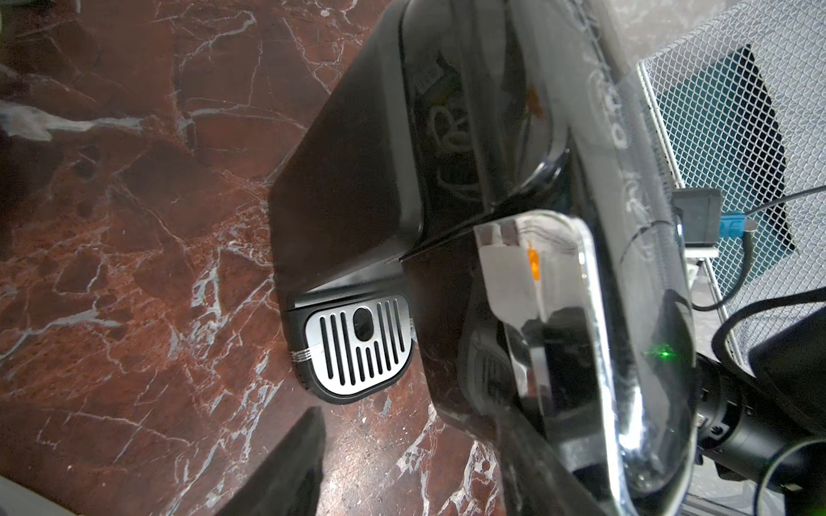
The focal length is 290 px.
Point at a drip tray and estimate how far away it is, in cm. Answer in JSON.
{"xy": [351, 359], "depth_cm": 24.7}
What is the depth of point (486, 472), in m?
0.346
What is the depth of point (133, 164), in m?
0.205
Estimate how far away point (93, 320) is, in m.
0.181
